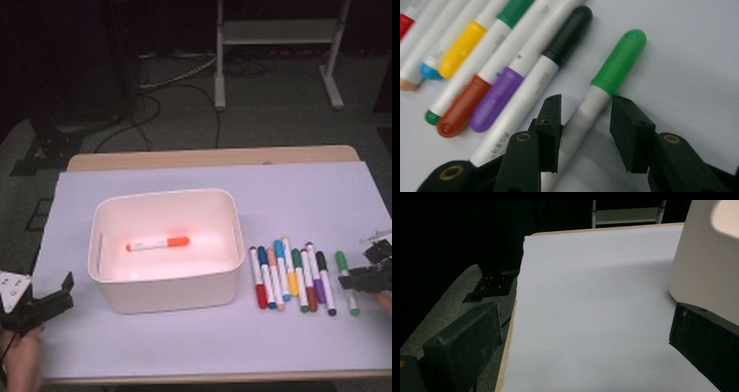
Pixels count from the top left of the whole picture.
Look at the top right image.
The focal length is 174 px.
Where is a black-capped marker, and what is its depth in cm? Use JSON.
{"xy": [568, 33], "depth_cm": 11.7}
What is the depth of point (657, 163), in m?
0.066
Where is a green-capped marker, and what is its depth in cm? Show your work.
Position in the image: (617, 65)
Opposite edges: (602, 88), (639, 30)
Apparent size = sqrt((639 - 602)^2 + (88 - 30)^2) = 69 px
Actual size ≈ 4.6 cm
Depth = focal length * actual size / apparent size = 174 * 4.6 / 69 = 11.6 cm
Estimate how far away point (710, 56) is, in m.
0.112
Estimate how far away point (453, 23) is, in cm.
13.4
